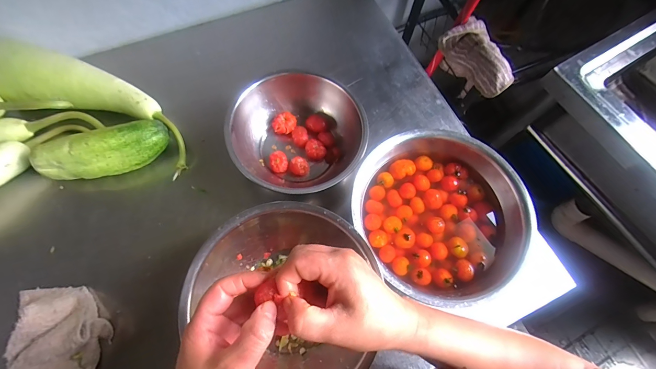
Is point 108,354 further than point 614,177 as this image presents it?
No

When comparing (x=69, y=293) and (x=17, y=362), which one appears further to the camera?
(x=69, y=293)

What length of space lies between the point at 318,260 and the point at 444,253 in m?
0.270

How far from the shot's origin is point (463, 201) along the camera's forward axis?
470 millimetres

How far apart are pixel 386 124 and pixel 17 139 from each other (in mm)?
618

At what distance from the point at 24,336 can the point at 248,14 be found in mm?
659

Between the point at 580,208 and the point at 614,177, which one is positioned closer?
the point at 614,177

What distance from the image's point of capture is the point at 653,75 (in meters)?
0.878

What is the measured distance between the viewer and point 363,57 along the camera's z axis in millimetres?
612

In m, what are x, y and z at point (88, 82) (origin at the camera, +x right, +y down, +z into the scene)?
(-0.388, -0.165, 0.490)

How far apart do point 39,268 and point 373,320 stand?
1.672ft

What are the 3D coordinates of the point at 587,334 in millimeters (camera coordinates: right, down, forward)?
(1104, 637, 1286)

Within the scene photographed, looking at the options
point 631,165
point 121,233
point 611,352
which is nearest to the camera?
point 121,233

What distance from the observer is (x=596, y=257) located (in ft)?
3.880

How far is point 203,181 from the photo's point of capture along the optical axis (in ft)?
1.658

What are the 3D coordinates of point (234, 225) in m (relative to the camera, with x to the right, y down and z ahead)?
(-0.119, 0.051, 0.384)

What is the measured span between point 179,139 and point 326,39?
0.353m

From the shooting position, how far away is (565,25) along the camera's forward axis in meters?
0.855

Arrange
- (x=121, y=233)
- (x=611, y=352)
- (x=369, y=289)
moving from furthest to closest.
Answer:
(x=611, y=352), (x=121, y=233), (x=369, y=289)

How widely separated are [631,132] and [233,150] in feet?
2.404

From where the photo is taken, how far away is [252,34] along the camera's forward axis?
640mm

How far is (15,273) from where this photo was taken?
0.444m

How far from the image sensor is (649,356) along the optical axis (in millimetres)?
1298
